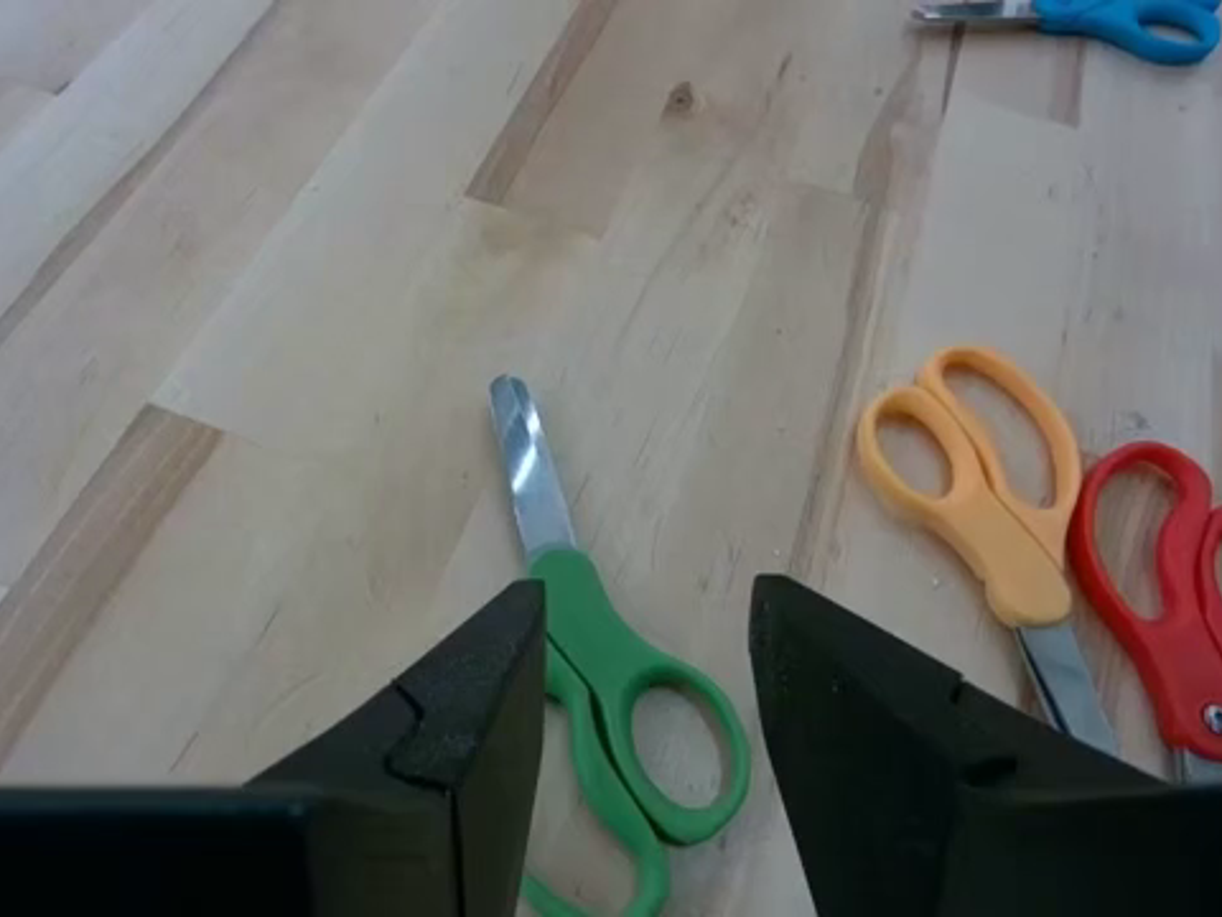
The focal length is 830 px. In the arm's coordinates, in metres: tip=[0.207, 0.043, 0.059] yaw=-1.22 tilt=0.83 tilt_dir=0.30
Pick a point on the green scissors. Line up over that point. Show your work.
Green scissors: pixel (619, 689)
Where the gripper would land: (606, 717)
Error right in the image: about 0.003 m
Error up in the image: about 0.005 m
Image right, in the arm's axes = (cos(yaw), sin(yaw)) = (cos(-1.22), sin(-1.22)) = (0.344, -0.939)
Image up, in the arm's axes = (-sin(yaw), cos(yaw)) = (0.939, 0.344)
Move = error right * image right + error up * image up = 0.003 * (0.344, -0.939) + 0.005 * (0.939, 0.344) = (0.006, -0.001) m
Goal = tip + move = (0.207, 0.043) + (0.006, -0.001) = (0.213, 0.042) m
Distance to move = sqrt(0.006^2 + (-0.001)^2) = 0.006 m
Lined up to begin with (within 0.02 m)? 0.006 < 0.02, so yes
